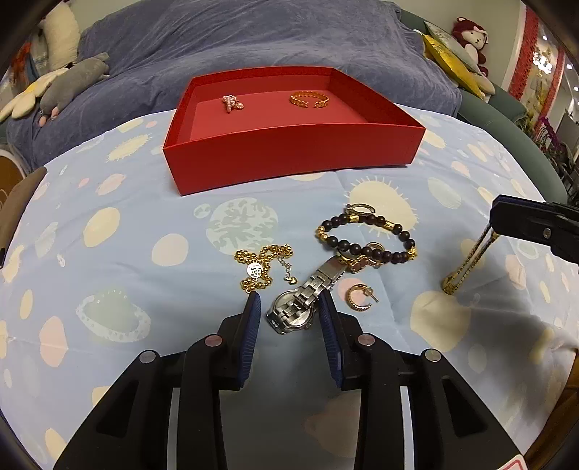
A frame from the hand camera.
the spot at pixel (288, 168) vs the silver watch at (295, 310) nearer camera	the silver watch at (295, 310)
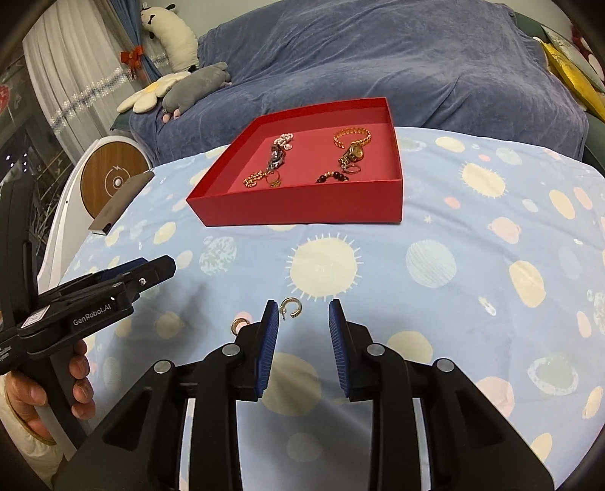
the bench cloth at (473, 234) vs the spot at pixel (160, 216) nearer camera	the bench cloth at (473, 234)
